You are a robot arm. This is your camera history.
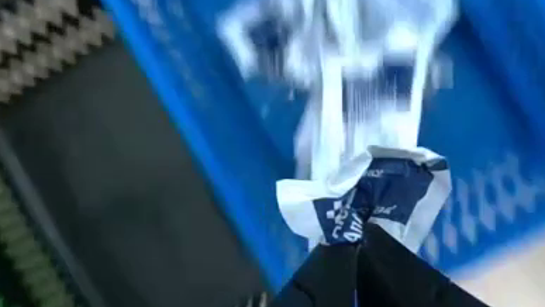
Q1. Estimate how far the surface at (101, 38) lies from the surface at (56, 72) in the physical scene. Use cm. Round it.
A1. approx. 3 cm

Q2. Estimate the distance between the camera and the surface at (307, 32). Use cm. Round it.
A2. approx. 17 cm

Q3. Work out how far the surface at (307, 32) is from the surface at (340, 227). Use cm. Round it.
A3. approx. 9 cm

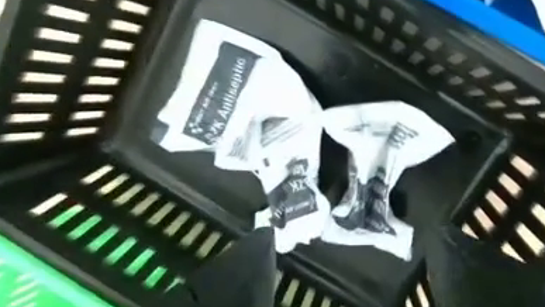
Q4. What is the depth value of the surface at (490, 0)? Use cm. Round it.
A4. approx. 13 cm

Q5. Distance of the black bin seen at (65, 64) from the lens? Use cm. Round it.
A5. approx. 14 cm

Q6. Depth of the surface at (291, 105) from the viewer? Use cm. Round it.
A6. approx. 14 cm

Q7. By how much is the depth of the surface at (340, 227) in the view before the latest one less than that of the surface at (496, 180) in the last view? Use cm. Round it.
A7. 4 cm

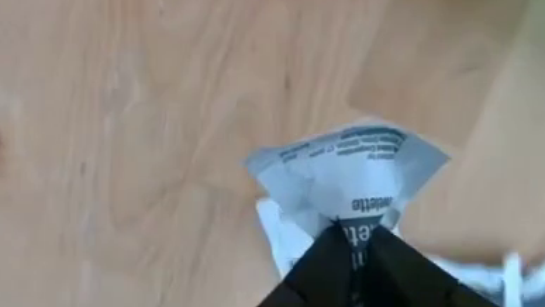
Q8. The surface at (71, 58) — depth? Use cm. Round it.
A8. approx. 17 cm

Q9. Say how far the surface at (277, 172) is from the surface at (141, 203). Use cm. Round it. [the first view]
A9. approx. 6 cm

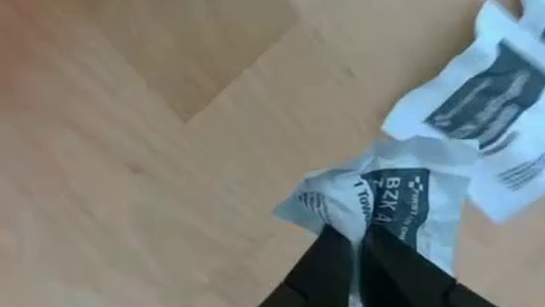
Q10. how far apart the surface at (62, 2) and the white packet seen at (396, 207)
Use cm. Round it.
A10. approx. 11 cm

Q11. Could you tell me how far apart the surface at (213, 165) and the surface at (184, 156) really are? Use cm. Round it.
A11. approx. 1 cm

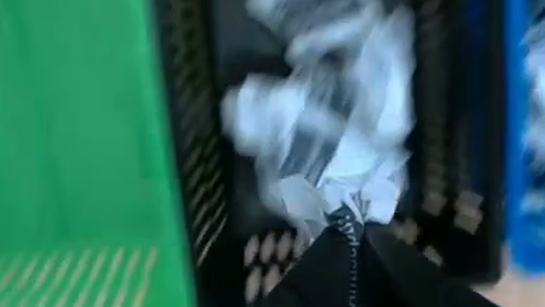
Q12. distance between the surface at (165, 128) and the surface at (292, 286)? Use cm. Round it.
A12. approx. 8 cm

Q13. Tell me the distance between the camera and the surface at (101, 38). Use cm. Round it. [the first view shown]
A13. approx. 19 cm

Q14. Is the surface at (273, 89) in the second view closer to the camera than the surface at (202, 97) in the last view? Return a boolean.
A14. true

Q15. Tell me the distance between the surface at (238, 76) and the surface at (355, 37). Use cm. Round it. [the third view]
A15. approx. 4 cm

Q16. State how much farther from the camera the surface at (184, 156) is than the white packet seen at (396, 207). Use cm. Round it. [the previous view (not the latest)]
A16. approx. 4 cm

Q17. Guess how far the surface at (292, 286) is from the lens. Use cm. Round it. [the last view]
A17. approx. 7 cm

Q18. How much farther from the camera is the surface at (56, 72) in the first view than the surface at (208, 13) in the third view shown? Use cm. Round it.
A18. 4 cm

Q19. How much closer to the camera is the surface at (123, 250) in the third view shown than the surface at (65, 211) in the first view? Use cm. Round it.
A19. 3 cm

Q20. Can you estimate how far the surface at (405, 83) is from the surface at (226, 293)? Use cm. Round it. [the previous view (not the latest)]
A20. approx. 9 cm

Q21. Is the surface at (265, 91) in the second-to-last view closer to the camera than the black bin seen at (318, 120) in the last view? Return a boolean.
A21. true

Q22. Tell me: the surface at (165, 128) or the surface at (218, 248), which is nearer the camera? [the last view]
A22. the surface at (165, 128)

